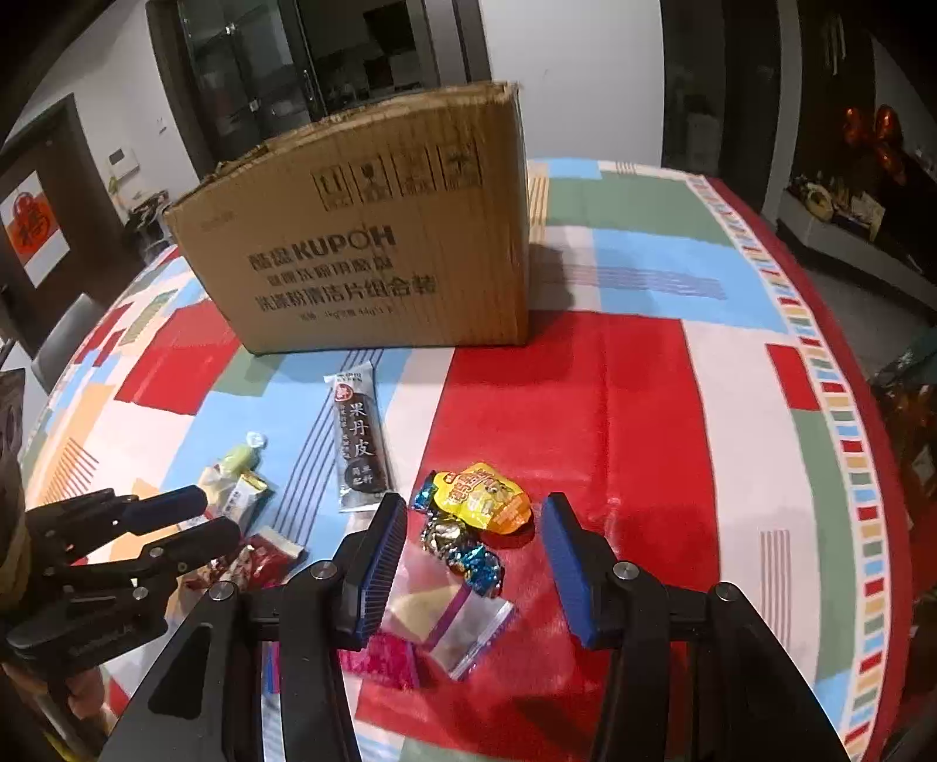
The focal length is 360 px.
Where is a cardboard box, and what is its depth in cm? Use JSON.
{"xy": [372, 225], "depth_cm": 16.3}
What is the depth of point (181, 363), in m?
0.297
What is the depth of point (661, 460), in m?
0.169
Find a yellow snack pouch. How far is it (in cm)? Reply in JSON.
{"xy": [479, 496], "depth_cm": 15.5}
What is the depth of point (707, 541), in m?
0.139
